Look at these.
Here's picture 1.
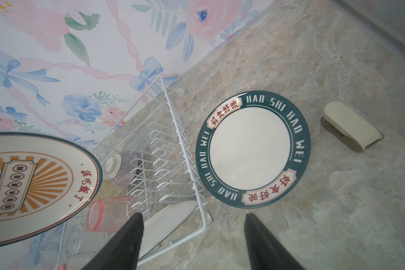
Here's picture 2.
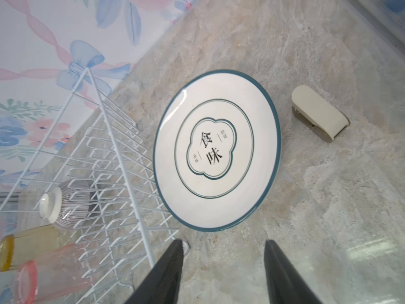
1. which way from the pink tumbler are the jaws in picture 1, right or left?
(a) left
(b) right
b
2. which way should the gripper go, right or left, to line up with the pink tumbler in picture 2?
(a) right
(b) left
b
